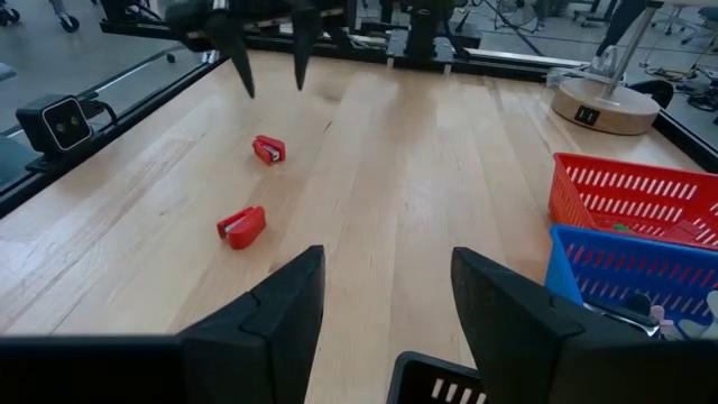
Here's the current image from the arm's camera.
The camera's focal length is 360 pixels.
(1) Tell me: the spot at (522, 158) or the spot at (699, 81), which is nearer the camera?
Solution: spot at (522, 158)
(2) camera to the spot at (121, 56) distance pls
In metres, please. Leave out the unit.
Solution: 2.63
(3) Compute the depth of the spot at (710, 70) in camera coordinates. In metres, please. Leave out the unit.
Solution: 3.56
(4) Estimate the distance from the camera to the spot at (660, 64). In metres, please. Leave out the unit.
Solution: 3.78
(5) Could you check if the spot at (626, 222) is closer to the camera than 0.53 metres? Answer yes or no.
Solution: Yes.
